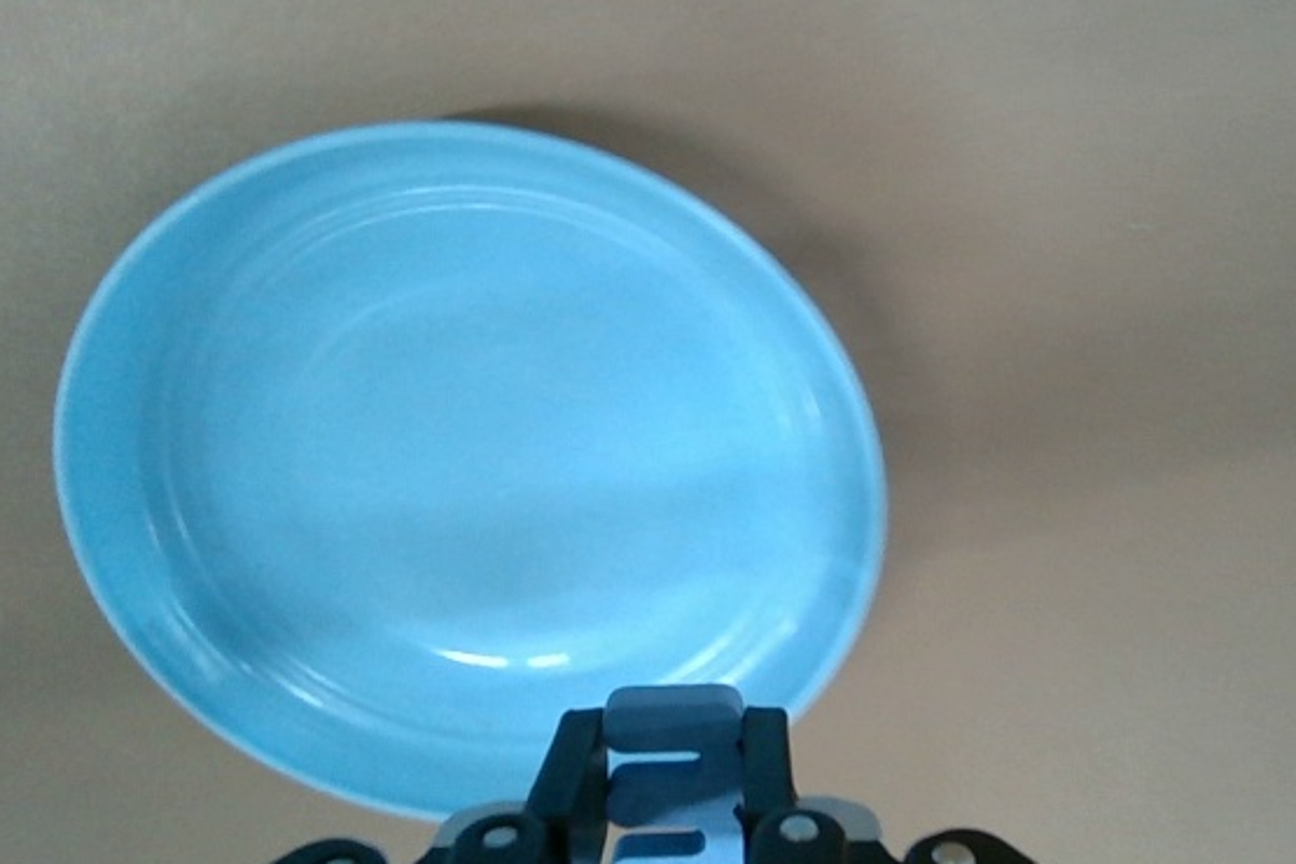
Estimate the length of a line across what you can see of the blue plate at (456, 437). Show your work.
Physical size ≈ 18.9 cm
Opposite edges: (82, 569), (834, 340)
Apparent size = √((834 - 82)² + (569 - 340)²) = 786 px
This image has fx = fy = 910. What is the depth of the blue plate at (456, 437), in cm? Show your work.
Distance = focal length × physical size / apparent size = 910 × 18.9 / 786 = 21.9 cm
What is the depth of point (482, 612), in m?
0.258
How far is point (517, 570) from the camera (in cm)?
25.3
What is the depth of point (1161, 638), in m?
0.280
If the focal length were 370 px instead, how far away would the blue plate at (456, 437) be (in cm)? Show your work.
Distance = focal length × physical size / apparent size = 370 × 18.9 / 786 = 8.9 cm
